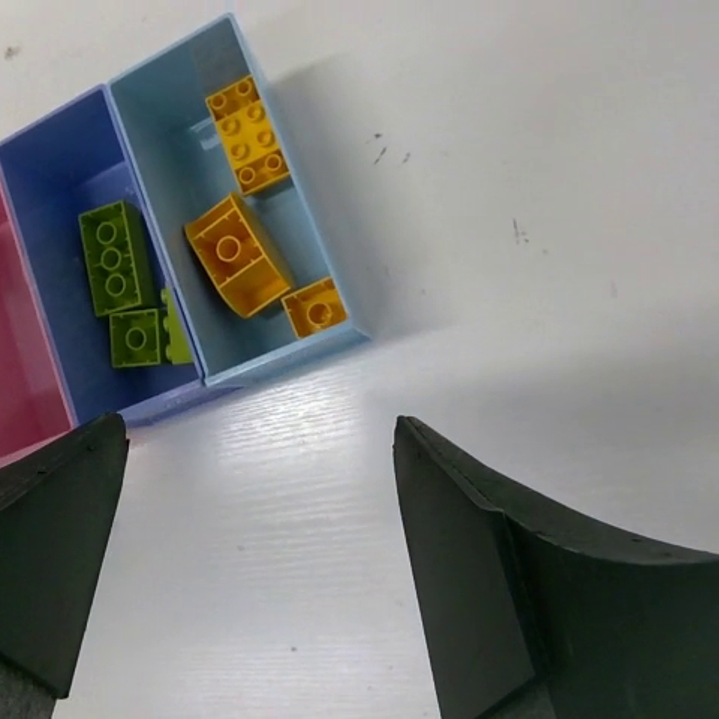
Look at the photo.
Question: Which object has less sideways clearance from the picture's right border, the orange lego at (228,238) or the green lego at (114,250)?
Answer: The orange lego

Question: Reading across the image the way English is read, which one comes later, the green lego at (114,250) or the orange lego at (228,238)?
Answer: The orange lego

